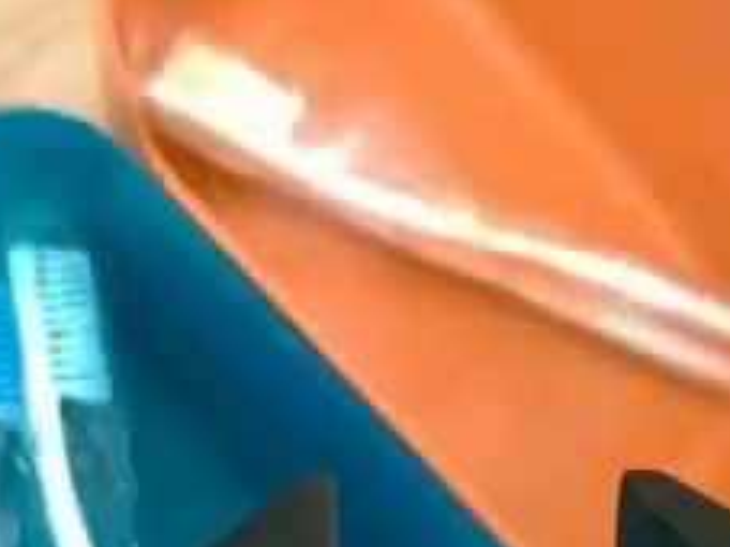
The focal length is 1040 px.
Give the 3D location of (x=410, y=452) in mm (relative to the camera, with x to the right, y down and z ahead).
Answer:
(8, 32, 185)

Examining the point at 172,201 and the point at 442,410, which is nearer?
the point at 172,201

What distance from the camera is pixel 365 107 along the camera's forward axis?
0.271 meters

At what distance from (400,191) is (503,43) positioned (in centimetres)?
7.2

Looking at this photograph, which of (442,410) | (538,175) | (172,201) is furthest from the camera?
(538,175)

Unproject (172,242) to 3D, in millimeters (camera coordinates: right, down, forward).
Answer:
(-34, -5, 187)

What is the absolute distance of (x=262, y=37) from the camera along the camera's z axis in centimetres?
26.4

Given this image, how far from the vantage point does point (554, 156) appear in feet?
0.950

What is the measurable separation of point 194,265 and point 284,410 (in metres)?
0.035

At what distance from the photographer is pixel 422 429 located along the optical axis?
0.832 feet

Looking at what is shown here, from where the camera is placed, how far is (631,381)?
282mm

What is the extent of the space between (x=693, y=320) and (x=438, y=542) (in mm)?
113

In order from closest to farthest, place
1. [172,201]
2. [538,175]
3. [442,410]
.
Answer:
[172,201], [442,410], [538,175]

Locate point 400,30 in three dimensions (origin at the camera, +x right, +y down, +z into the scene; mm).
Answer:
(9, -64, 281)

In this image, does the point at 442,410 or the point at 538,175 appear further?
the point at 538,175

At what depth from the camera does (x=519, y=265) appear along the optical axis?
0.844ft

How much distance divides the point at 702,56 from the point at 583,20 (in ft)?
0.106

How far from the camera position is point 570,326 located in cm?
27.9

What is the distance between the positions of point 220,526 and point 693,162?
0.158m

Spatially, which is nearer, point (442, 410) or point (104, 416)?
point (104, 416)

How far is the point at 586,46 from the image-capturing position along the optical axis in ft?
0.917

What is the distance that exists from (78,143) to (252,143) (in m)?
0.046

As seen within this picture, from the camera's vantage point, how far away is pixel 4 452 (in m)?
0.206
